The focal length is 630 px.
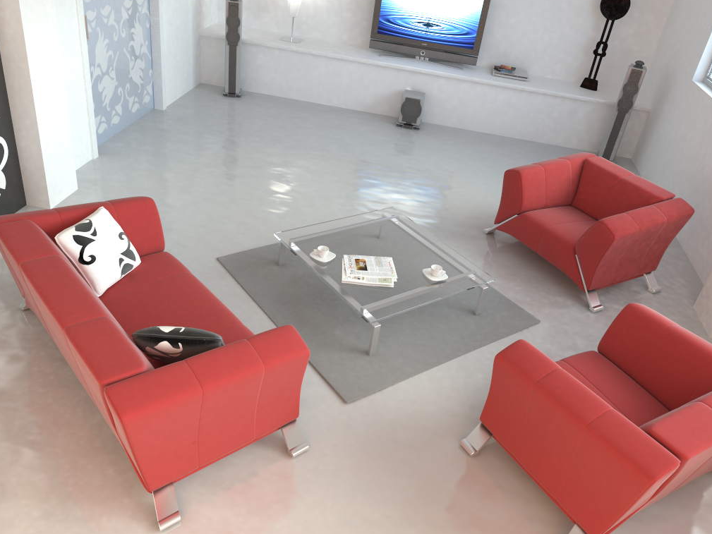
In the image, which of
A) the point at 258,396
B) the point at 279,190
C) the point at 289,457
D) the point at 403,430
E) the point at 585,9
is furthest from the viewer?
the point at 585,9

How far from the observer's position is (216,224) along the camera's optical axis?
5.06 meters

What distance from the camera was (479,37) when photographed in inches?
299

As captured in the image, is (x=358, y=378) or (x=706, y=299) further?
(x=706, y=299)

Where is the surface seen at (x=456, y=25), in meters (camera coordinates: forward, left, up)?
(7.56, -1.21, 2.92)

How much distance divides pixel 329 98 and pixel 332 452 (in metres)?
5.61

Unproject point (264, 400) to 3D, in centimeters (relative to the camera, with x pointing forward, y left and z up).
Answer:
(296, 43, -63)

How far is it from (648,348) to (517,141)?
4753 mm

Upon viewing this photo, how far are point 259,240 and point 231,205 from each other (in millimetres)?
611

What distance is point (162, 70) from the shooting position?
6865mm

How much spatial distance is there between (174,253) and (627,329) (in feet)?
10.2

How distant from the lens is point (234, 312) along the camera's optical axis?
4.13m

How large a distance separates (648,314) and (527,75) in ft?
16.4

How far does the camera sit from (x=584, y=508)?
9.29ft

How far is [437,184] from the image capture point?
20.6ft

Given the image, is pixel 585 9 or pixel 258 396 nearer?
pixel 258 396

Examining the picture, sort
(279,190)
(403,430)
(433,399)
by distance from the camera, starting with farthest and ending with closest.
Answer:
(279,190)
(433,399)
(403,430)

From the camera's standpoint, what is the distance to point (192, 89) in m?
7.80

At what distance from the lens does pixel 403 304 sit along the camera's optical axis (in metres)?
3.93

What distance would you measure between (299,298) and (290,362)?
1.47 metres

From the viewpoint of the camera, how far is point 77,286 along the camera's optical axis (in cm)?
295

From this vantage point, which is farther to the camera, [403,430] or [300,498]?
[403,430]

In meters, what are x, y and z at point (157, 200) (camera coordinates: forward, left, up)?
(5.28, 1.68, 0.56)
